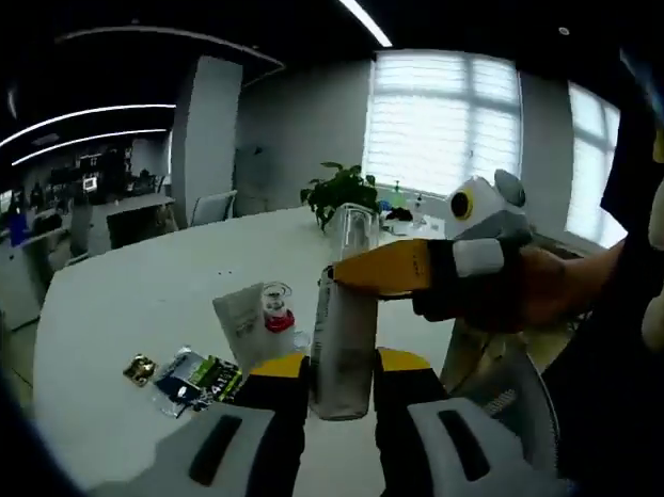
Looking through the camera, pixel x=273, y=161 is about 311 centimeters away.
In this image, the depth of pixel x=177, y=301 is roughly 47 centimeters.
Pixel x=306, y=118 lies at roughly 269 centimeters from the camera.
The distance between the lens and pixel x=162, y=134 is 398 centimeters.
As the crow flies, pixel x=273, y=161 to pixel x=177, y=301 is 304 centimeters.
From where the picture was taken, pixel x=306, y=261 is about 77 centimeters away.
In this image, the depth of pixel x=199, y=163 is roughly 237 centimeters.
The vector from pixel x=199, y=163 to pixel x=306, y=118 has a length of 154 centimeters.
